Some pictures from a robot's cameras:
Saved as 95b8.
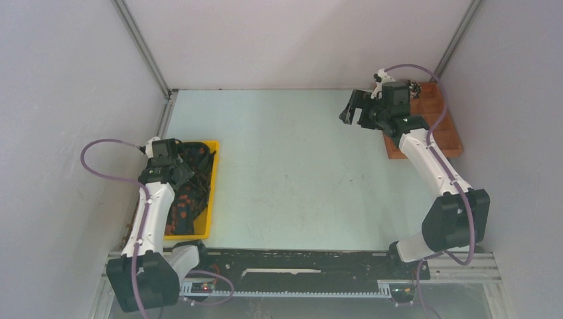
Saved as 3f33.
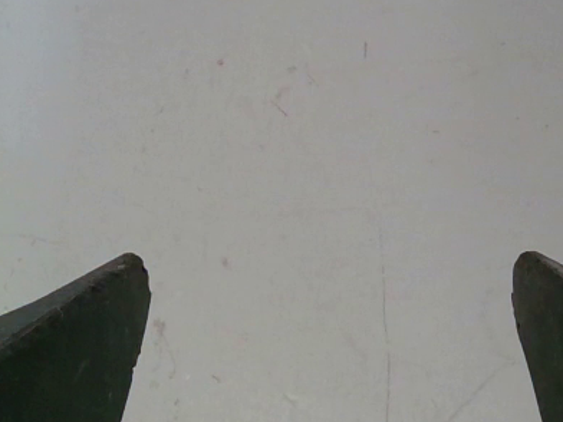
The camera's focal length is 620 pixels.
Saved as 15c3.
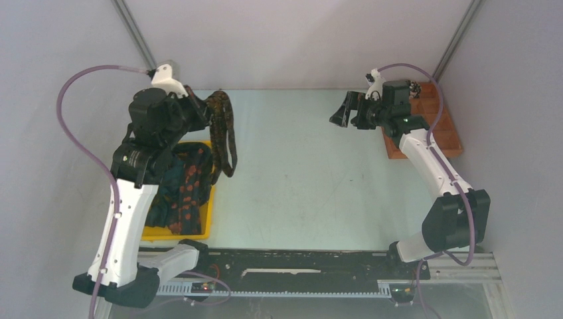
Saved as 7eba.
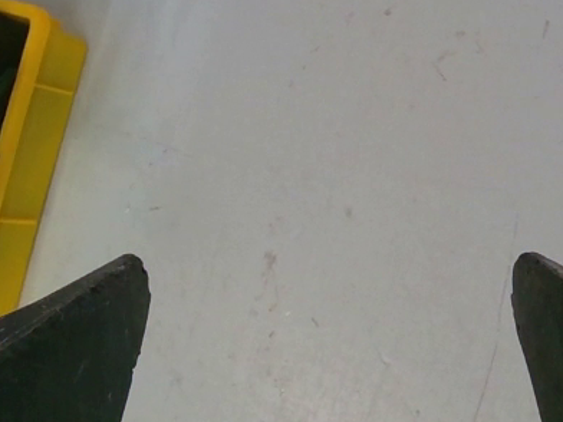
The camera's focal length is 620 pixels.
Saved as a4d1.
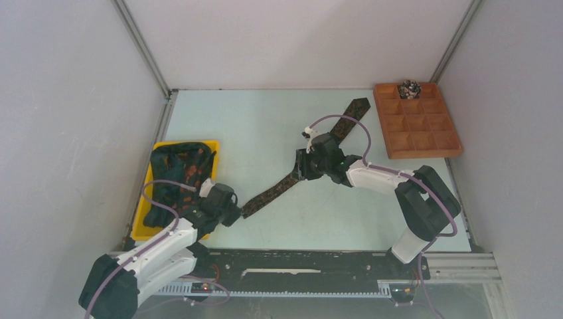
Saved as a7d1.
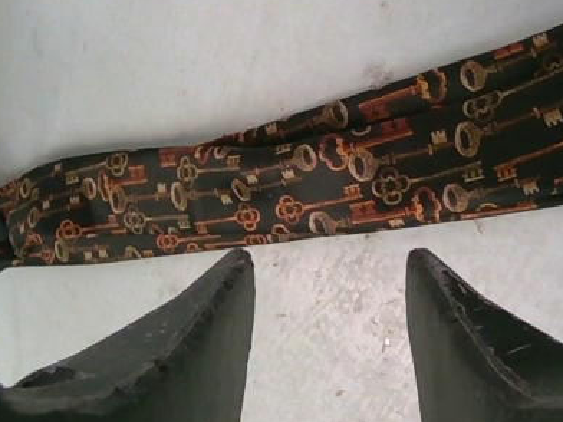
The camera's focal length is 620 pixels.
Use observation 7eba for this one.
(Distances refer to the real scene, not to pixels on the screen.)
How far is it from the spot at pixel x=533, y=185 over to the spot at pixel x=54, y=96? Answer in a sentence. The vector from the spot at pixel x=533, y=185 to the spot at pixel x=54, y=96 has a length of 0.417 meters.
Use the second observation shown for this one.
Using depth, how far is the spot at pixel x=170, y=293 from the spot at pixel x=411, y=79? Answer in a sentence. Taking depth into account, the spot at pixel x=170, y=293 and the spot at pixel x=411, y=79 are 0.220 meters apart.
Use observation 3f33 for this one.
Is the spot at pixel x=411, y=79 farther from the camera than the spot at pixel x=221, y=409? no
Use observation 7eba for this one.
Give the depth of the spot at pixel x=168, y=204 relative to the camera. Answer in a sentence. Relative to the camera, the spot at pixel x=168, y=204 sits at a depth of 0.506 meters.
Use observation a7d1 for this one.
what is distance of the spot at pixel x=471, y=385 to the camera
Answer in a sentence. Looking through the camera, the spot at pixel x=471, y=385 is about 0.077 meters away.
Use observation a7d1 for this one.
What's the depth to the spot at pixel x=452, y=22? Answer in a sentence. The estimated depth of the spot at pixel x=452, y=22 from the camera is 0.185 meters.
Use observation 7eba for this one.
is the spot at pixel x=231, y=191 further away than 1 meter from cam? no
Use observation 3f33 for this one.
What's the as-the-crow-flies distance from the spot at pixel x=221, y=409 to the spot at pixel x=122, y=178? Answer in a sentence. Between the spot at pixel x=221, y=409 and the spot at pixel x=122, y=178, the distance is 0.178 meters.
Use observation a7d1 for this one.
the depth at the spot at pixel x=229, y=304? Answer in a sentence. The distance between the lens and the spot at pixel x=229, y=304 is 0.120 meters.
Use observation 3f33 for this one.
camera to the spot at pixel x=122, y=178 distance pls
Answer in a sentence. The spot at pixel x=122, y=178 sits 0.461 meters from the camera.
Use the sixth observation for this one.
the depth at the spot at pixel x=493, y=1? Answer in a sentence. The camera's distance to the spot at pixel x=493, y=1 comes out to 0.178 meters.
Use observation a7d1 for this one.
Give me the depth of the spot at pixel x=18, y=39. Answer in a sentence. The spot at pixel x=18, y=39 lies at roughly 0.294 meters from the camera.
